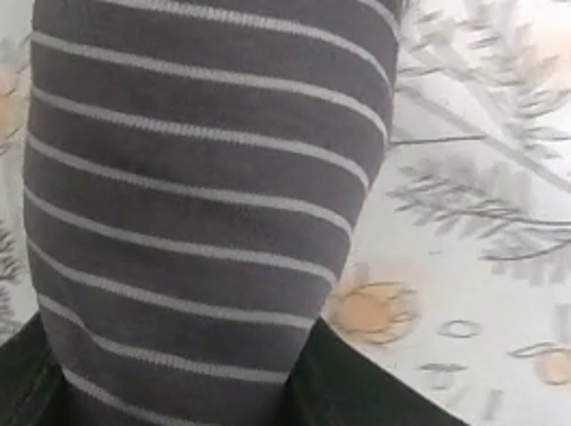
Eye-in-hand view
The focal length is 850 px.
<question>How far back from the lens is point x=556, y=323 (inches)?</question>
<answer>8.4 in</answer>
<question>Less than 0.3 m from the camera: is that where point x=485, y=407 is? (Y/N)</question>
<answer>Y</answer>
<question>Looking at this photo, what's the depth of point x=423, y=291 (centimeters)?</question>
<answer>21.2 cm</answer>
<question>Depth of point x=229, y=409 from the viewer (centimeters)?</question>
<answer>10.1 cm</answer>
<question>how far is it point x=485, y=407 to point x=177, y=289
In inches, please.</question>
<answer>5.6 in</answer>
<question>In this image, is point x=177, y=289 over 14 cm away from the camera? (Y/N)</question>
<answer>N</answer>
